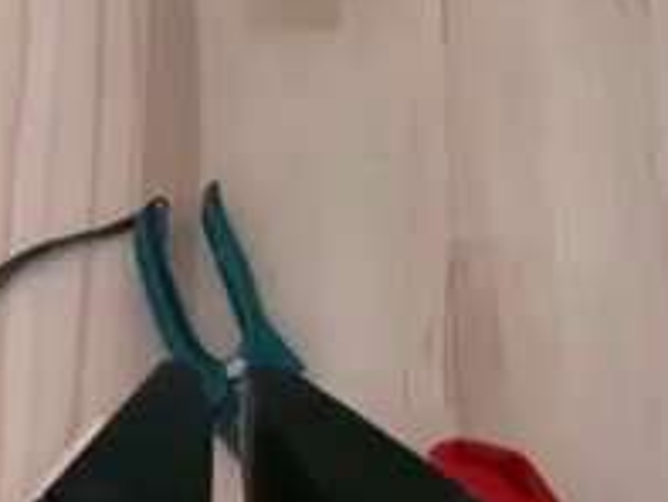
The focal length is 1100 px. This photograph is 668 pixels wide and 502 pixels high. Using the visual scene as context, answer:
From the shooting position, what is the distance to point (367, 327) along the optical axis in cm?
49.0

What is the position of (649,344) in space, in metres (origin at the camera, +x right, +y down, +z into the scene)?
(0.128, 0.039, 0.491)

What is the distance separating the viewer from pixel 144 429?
3.43 inches

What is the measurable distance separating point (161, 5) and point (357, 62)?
3.92 inches

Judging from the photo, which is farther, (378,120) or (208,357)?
(378,120)

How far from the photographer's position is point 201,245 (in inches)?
19.52

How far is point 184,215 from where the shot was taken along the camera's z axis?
50.0 cm

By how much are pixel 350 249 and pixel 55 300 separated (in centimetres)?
13.5

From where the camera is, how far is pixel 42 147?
509 mm

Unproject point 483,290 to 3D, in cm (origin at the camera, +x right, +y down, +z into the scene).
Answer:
(6.1, 1.7, 49.5)

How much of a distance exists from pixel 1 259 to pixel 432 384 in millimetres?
201

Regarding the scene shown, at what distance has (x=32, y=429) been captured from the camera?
1.554ft

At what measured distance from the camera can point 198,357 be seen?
474 millimetres

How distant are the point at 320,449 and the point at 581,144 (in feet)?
1.466

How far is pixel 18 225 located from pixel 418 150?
18.7cm

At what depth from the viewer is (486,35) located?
527 millimetres

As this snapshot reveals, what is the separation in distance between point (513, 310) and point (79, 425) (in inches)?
7.65

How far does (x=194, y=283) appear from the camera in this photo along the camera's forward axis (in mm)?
490

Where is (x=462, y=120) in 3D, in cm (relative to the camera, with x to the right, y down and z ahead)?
(5.6, -5.9, 51.6)

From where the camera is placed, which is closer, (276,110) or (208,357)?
(208,357)
